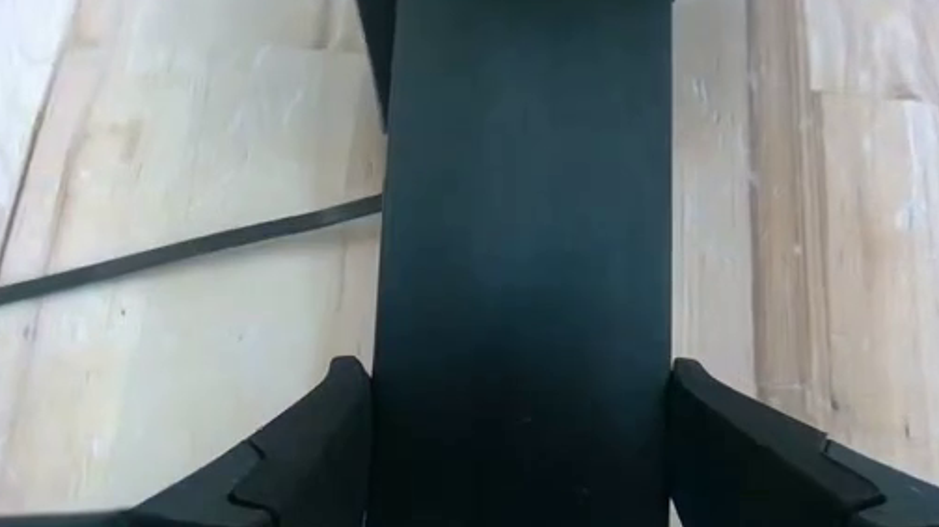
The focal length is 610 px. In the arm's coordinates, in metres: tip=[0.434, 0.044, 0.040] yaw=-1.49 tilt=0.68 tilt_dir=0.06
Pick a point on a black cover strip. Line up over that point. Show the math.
Black cover strip: pixel (518, 513)
Spot straight below the gripper: (529, 393)
Offset right in the image ≈ -0.004 m
Offset up in the image ≈ -0.020 m
Image right, in the arm's axes = (cos(yaw), sin(yaw)) = (cos(-1.49), sin(-1.49)) = (0.081, -0.997)
Image up, in the arm's axes = (-sin(yaw), cos(yaw)) = (0.997, 0.081)
Move = offset right * image right + offset up * image up = -0.004 * (0.081, -0.997) + (-0.020) * (0.997, 0.081) = (-0.020, 0.002) m
New position = tip + move = (0.434, 0.044) + (-0.020, 0.002) = (0.414, 0.046) m
Distance to move = sqrt((-0.020)^2 + 0.002^2) = 0.02010 m
Lined up before moving (within 0.02 m)? 0.02010 >= 0.02, so no
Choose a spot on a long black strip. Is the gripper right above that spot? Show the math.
Long black strip: pixel (287, 226)
Spot straight below the gripper: (529, 393)
Offset right in the image ≈ -0.059 m
Offset up in the image ≈ 0.051 m
Image right, in the arm's axes = (cos(yaw), sin(yaw)) = (cos(-1.49), sin(-1.49)) = (0.081, -0.997)
Image up, in the arm's axes = (-sin(yaw), cos(yaw)) = (0.997, 0.081)
Move = offset right * image right + offset up * image up = -0.059 * (0.081, -0.997) + 0.051 * (0.997, 0.081) = (0.046, 0.063) m
New position = tip + move = (0.434, 0.044) + (0.046, 0.063) = (0.480, 0.107) m
Distance to move = sqrt(0.046^2 + 0.063^2) = 0.078 m
Lined up (within 0.02 m)? 0.078 >= 0.02, so no
